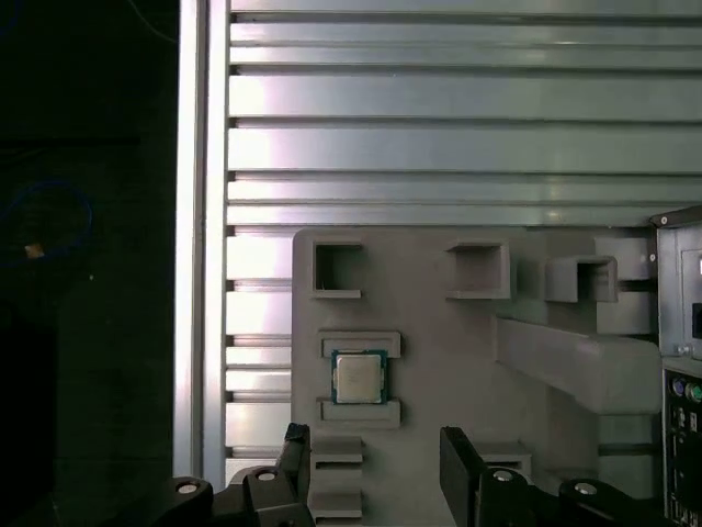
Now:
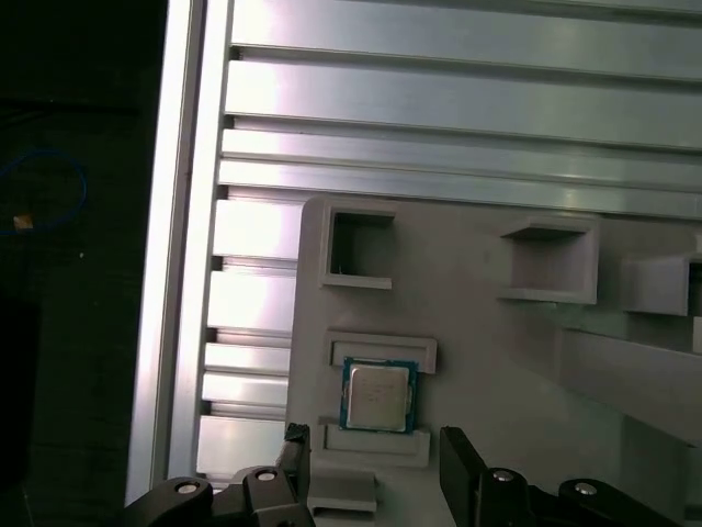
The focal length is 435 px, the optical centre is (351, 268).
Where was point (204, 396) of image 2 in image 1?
[227, 388]
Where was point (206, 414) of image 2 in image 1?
[230, 401]
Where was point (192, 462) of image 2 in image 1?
[222, 439]
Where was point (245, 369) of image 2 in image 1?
[257, 365]
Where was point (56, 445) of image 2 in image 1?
[80, 457]
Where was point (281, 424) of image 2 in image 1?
[288, 405]
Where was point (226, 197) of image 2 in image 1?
[233, 234]
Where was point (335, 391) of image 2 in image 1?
[327, 377]
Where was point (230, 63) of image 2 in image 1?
[230, 130]
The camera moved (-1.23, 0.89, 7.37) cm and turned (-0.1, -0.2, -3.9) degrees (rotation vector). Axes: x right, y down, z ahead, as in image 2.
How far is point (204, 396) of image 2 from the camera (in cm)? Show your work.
In image 1: (227, 388)
Lens distortion: small
With the camera's turn undone = (227, 388) rotated by (0.1, 0.2, 3.9) degrees = (221, 378)
Disparity in y = 378 - 396 = -18 px
Pixels from centre = 378 - 268 = 110 px
Depth = (focal length · move down - pixels from centre · move ahead) / disparity = (435 · 0.89 - 110 · 7.37) / (-18) = (387.15 - 810.7) / (-18) = -423.55 / (-18) = 23.5 cm
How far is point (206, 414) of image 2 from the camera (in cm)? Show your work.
In image 1: (230, 401)
Lens distortion: small
With the camera's turn undone = (230, 401) rotated by (0.1, 0.2, 3.9) degrees = (223, 392)
Disparity in y = 392 - 414 = -22 px
Pixels from centre = 392 - 268 = 124 px
Depth = (focal length · move down - pixels from centre · move ahead) / disparity = (435 · 0.89 - 124 · 7.37) / (-22) = (387.15 - 913.88) / (-22) = -526.73 / (-22) = 23.9 cm
